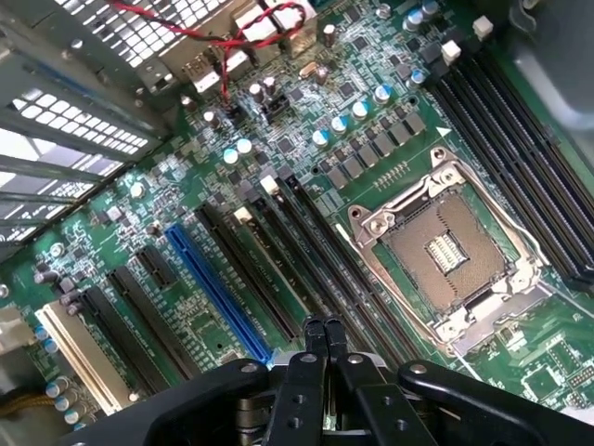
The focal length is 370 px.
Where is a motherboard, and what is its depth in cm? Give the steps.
Pixel: (306, 149)
Edge pixels: (81, 205), (587, 210)
Size in pixels = √((587 − 81)² + (210 − 205)²) = 506 px
Physical size ≈ 28.5 cm
Depth = focal length × physical size ÷ size in pixels = 370 × 28.5 ÷ 506 = 20.8 cm
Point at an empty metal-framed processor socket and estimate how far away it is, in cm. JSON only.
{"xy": [445, 253], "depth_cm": 20.3}
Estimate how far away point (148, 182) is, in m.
0.208
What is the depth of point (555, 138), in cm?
19.8
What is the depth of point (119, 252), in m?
0.209
